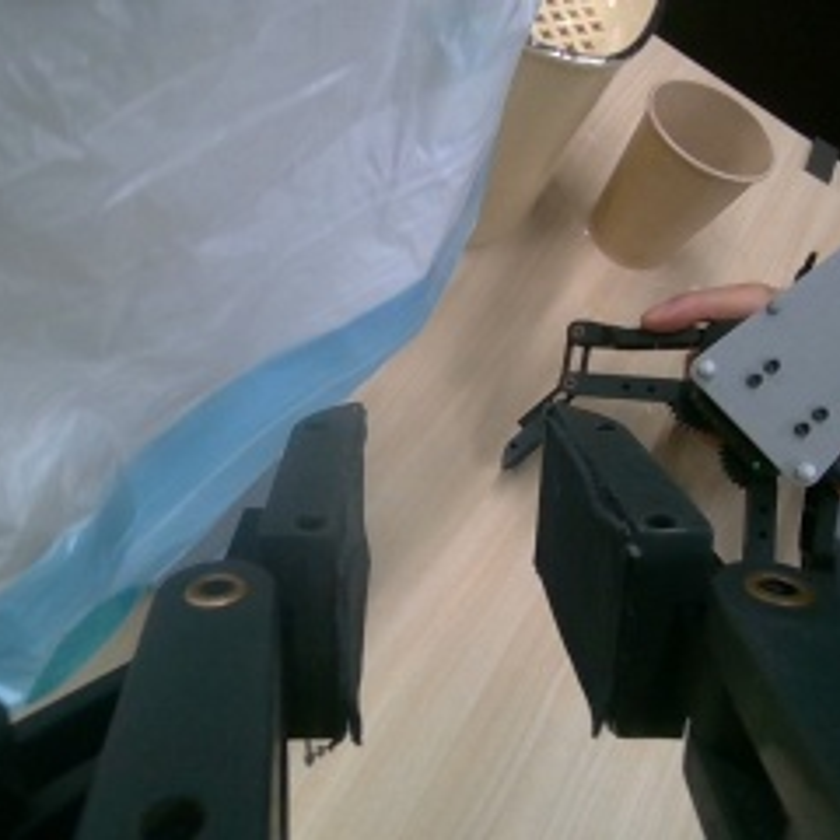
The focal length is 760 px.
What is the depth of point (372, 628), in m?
0.30
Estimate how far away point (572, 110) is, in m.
0.33
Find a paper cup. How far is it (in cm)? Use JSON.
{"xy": [666, 201], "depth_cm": 39.3}
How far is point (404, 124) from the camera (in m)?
0.13
